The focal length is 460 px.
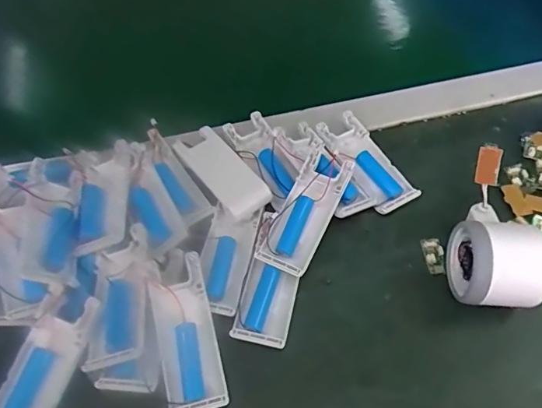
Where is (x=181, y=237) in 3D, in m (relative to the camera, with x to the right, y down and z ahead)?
(-0.070, 0.026, 0.361)

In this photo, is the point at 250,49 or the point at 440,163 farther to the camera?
the point at 250,49

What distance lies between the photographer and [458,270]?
0.34 m

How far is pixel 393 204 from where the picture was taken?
0.38 m

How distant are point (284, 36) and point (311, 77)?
0.13 metres

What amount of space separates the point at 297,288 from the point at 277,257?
28 millimetres

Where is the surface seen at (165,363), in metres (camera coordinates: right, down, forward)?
(-0.070, 0.105, 0.305)

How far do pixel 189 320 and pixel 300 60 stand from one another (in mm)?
603

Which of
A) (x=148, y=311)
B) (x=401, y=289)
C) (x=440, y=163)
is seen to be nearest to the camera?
(x=148, y=311)

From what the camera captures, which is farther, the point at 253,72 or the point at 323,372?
the point at 253,72

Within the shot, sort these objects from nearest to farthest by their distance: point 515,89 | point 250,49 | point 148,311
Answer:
1. point 148,311
2. point 515,89
3. point 250,49

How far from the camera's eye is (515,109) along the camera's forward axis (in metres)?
0.45

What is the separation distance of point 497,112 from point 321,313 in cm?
27.4

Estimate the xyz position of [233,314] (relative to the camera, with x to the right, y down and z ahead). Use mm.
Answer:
(-27, 80, 332)

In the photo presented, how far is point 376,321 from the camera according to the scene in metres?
0.33

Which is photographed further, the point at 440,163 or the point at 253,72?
the point at 253,72

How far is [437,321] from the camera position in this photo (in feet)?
1.09

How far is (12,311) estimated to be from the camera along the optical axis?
12.68 inches

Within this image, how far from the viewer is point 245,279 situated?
1.134 feet

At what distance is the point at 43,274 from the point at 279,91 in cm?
56.3

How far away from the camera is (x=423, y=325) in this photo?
330mm

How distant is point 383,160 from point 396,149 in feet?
0.08

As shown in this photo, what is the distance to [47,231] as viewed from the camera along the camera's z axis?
339 mm
